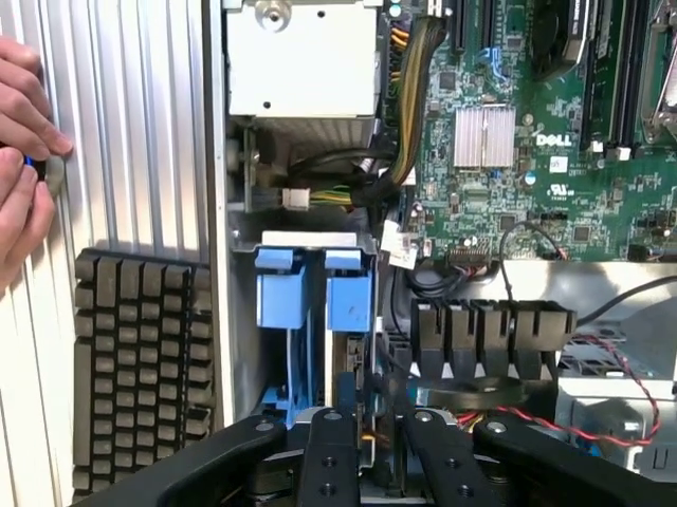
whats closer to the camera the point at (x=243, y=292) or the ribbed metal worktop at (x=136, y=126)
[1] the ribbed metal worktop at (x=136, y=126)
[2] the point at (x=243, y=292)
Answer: 2
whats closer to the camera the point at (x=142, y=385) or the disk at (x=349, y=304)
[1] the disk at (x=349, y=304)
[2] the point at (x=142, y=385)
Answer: 1
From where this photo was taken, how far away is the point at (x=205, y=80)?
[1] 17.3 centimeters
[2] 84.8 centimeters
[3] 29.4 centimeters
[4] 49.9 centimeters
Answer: 1
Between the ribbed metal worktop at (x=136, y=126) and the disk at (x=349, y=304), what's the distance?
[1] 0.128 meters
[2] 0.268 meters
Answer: 2
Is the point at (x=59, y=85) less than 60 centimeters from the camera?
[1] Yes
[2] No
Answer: 1
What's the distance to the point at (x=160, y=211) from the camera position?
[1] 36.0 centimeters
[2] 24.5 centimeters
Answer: 1
